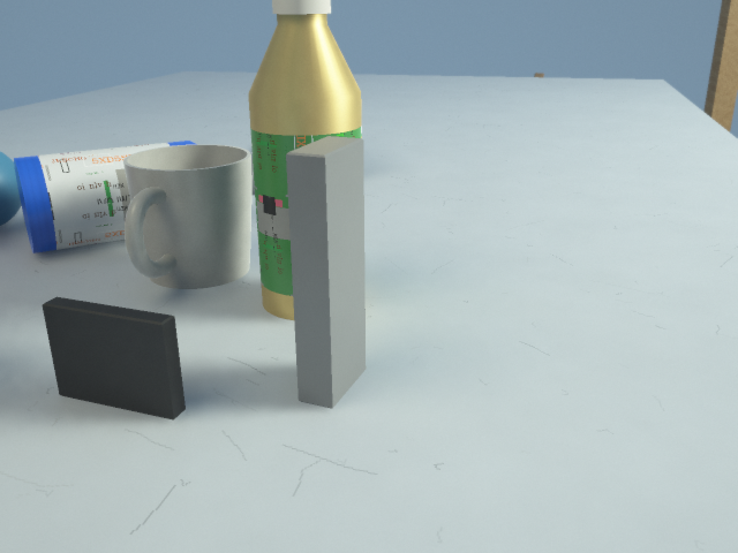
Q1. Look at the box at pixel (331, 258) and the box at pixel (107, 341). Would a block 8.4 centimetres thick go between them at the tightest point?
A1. no

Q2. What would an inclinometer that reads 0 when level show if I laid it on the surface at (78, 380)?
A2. about 90°

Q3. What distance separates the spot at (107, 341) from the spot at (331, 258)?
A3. about 10.3 centimetres

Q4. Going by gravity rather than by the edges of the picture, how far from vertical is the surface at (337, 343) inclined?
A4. about 0°

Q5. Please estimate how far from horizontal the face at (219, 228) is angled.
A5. about 85°

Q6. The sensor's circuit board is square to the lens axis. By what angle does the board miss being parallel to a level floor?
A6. about 68°

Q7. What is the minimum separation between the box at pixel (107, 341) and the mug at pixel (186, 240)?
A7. about 8.1 centimetres

